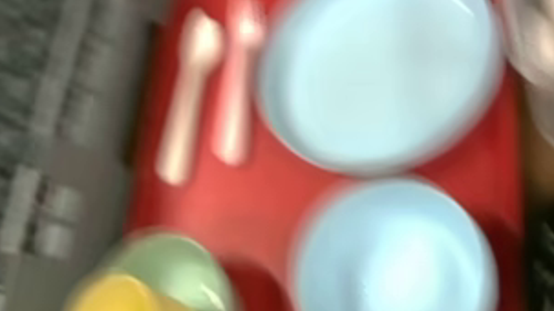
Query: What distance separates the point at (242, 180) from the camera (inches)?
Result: 18.9
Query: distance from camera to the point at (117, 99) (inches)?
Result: 20.6
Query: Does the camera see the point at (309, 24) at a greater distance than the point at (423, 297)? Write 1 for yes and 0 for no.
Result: 1
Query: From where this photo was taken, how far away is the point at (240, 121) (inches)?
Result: 19.5
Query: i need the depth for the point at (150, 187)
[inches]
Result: 20.3
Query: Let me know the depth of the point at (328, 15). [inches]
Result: 19.5
